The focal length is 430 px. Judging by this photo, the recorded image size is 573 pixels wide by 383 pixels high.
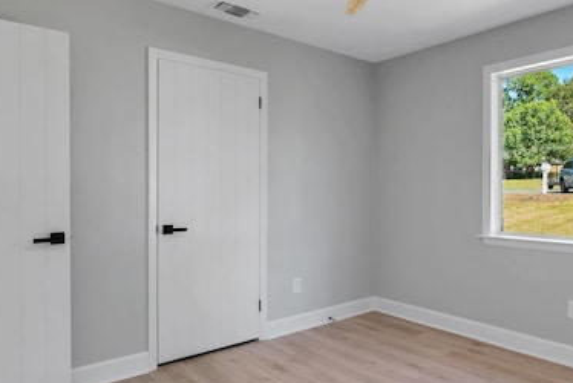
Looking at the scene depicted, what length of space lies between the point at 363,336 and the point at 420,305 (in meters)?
0.71

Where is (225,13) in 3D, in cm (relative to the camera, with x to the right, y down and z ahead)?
(-43, -136, 341)

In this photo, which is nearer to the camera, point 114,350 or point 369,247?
point 114,350

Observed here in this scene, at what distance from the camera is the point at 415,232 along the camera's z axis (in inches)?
159

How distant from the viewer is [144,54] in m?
3.25

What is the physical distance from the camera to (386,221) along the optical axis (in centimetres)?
436

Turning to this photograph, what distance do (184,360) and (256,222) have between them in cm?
119

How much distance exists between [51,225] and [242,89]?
1694mm

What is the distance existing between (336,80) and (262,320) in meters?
2.39

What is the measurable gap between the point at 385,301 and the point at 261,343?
4.70ft

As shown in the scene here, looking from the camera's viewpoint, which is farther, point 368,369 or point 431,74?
point 431,74

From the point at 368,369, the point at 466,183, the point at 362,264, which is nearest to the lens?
the point at 368,369

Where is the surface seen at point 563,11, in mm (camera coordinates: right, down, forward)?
(2036, -1326, 2868)

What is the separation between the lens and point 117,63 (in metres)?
3.15

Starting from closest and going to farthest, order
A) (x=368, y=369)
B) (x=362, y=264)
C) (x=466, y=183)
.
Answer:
1. (x=368, y=369)
2. (x=466, y=183)
3. (x=362, y=264)

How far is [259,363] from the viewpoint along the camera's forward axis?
3.19 meters

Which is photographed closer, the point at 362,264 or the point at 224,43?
the point at 224,43

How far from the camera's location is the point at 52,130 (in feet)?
9.17

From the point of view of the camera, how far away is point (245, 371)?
3067 mm

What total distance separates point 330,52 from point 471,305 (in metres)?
2.73

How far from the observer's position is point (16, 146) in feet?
8.87

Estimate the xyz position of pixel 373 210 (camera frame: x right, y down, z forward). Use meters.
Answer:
(0.96, 0.21, 4.52)

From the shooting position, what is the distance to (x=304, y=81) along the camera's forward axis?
4017 mm
